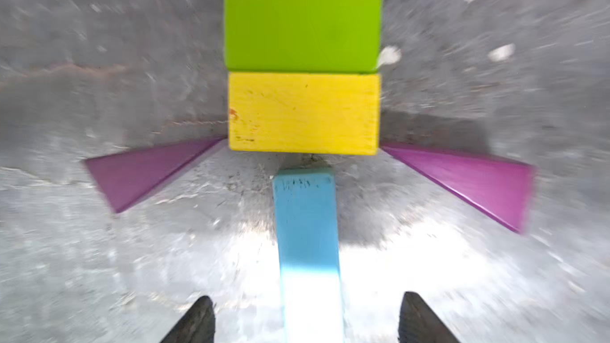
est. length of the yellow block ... 6 cm
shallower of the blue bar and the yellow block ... the yellow block
